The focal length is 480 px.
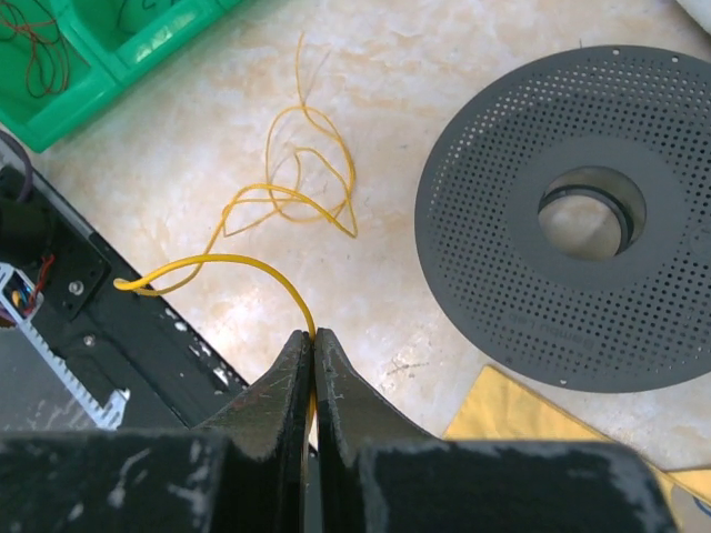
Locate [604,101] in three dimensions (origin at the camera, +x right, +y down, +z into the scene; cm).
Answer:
(14.3, -9.5, 28.3)

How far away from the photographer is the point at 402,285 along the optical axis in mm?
370

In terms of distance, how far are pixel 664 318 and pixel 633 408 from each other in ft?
0.282

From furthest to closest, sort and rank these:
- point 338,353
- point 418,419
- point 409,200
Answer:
point 409,200
point 418,419
point 338,353

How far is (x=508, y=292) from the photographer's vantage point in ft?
0.932

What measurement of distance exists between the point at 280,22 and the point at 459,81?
0.584 feet

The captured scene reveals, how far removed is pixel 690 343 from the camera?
255mm

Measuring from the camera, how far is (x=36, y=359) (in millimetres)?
461

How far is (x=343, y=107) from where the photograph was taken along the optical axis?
1.330ft

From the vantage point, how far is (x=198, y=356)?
41.0cm

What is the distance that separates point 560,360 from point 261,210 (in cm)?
26.2

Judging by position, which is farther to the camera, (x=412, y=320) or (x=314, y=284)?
(x=314, y=284)

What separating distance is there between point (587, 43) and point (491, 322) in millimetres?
225

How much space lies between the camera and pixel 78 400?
43.7 cm

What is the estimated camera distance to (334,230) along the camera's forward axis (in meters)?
0.392

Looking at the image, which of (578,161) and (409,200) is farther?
(409,200)

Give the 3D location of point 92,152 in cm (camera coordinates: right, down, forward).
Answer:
(-27.3, -11.8, 48.2)

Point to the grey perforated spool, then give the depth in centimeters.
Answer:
(611,217), 33.5 centimeters

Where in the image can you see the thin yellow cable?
[294,194]
